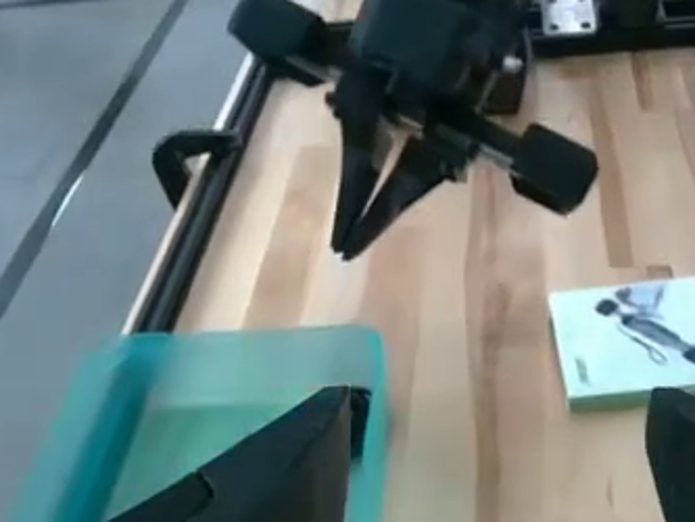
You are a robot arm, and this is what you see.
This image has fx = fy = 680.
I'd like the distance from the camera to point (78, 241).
roughly 201.6 centimetres
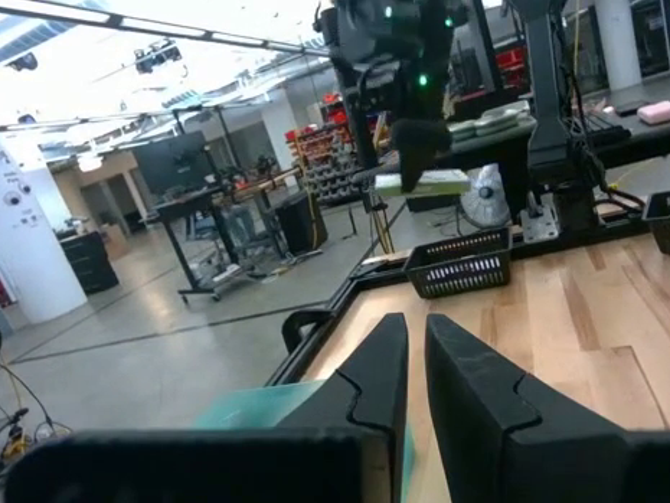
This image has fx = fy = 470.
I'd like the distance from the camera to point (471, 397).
roughly 6.8 centimetres
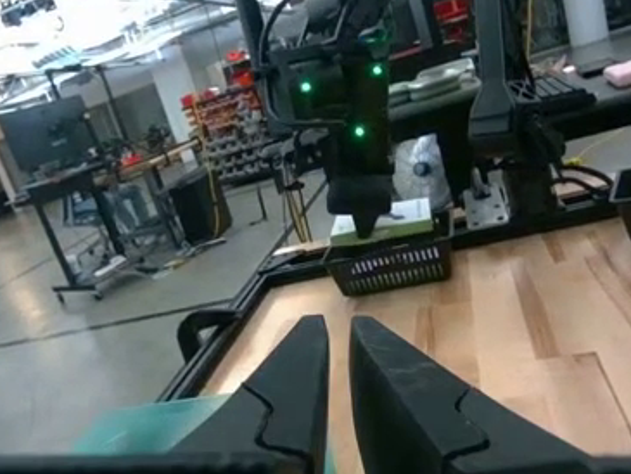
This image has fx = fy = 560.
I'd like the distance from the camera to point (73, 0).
roughly 476.4 centimetres
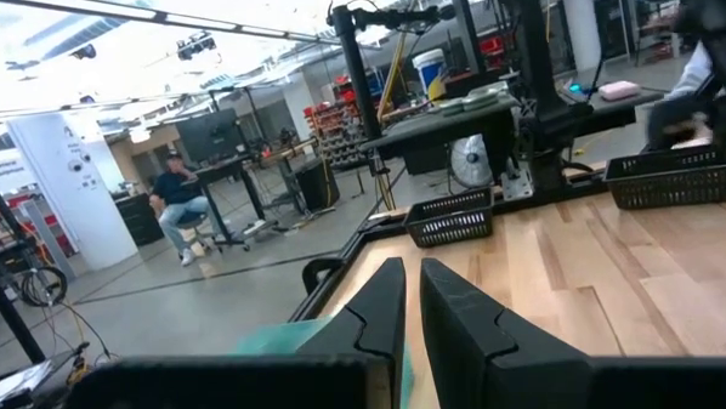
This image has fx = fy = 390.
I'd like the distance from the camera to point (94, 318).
roughly 360.0 centimetres
